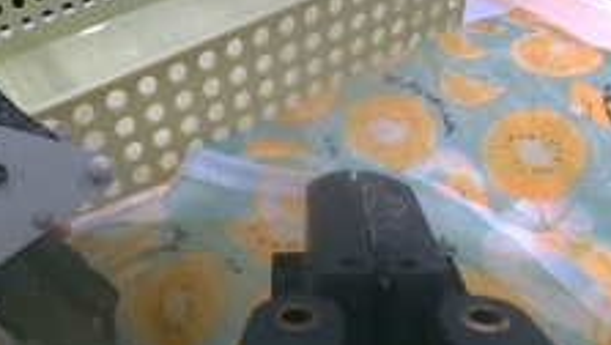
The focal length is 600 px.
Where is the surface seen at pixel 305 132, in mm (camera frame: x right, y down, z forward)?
(0, -21, 316)

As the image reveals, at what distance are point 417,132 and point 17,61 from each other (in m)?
0.28

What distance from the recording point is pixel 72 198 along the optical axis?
14.2 cm

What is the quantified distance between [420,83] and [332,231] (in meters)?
0.25

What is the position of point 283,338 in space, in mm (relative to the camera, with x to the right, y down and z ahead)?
(-2, 19, 67)

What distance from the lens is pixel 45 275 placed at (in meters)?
0.19

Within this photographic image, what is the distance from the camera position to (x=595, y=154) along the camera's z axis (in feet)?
0.92

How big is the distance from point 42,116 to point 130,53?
7.42 inches

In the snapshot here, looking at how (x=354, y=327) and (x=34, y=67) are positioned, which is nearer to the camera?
(x=354, y=327)

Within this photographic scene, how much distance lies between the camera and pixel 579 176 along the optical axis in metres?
0.28

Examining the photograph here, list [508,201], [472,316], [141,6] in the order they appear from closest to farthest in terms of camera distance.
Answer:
1. [472,316]
2. [508,201]
3. [141,6]

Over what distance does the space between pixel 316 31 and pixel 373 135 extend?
2.40 inches

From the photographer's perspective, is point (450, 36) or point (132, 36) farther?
point (132, 36)

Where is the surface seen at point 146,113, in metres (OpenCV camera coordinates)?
(-0.073, -0.027, 0.273)

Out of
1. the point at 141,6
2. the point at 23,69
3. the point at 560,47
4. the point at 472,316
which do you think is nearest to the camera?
the point at 472,316

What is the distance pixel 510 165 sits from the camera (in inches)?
11.49

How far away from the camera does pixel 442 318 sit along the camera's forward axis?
7.1 cm

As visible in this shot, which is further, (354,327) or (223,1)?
(223,1)

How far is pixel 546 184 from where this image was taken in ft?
0.92

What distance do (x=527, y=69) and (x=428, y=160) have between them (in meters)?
0.07

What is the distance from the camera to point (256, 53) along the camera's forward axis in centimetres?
28.6

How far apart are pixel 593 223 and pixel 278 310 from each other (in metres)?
0.23

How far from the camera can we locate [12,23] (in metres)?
0.40
